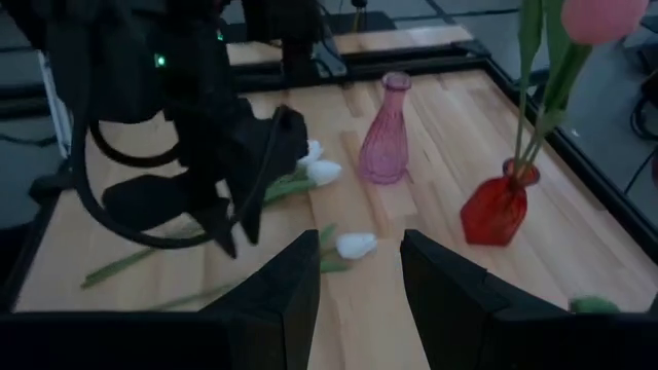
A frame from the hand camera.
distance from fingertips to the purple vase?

approximately 33.8 cm

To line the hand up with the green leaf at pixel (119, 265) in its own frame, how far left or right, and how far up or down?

left by 25.5 cm and down by 16.2 cm

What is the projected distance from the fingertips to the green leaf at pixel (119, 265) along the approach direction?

approximately 22.6 cm

